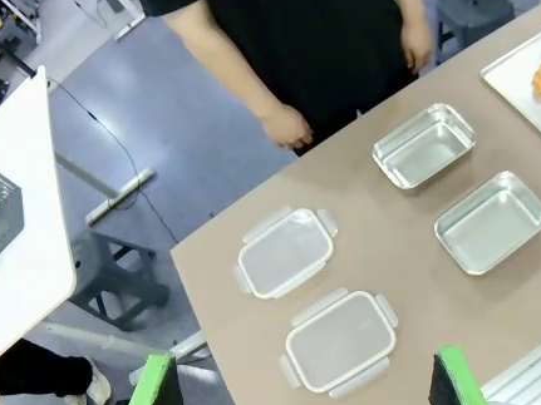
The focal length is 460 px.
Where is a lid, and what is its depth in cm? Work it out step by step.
Location: (289, 248)
Opposite edges: (240, 281), (332, 220)
Apparent span = √((332 − 240)² + (281 − 220)²) = 110 px
True span ≈ 22.4 cm
Distance from the camera = focal length × true span ÷ apparent span = 460 × 22.4 ÷ 110 = 93.7 cm
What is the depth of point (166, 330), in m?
1.986
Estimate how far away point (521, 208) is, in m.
0.778
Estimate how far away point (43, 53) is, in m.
3.521
